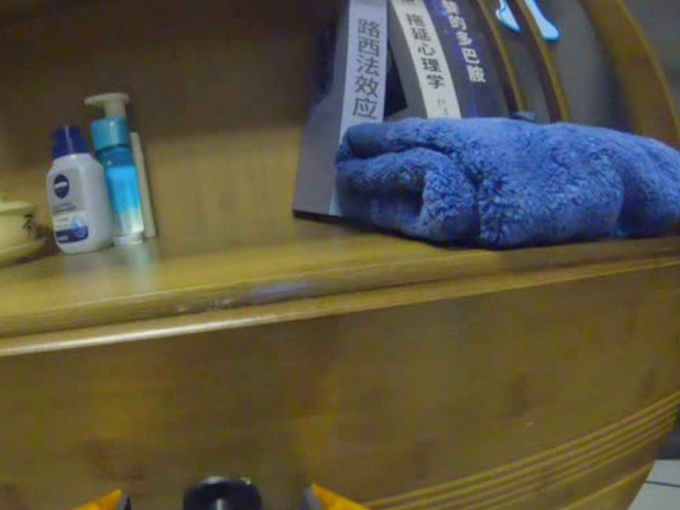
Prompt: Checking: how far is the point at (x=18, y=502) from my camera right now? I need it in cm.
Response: Its depth is about 10.1 centimeters.

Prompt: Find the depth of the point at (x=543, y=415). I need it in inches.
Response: The camera is 6.4 inches from the point at (x=543, y=415).

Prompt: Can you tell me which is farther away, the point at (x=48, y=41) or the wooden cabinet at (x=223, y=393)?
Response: The point at (x=48, y=41), by depth.

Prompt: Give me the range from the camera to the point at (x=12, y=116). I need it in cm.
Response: Approximately 38.8 centimeters.

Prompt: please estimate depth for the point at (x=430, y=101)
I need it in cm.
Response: That's 34.5 centimeters.

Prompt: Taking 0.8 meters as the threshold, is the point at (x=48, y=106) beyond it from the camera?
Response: No

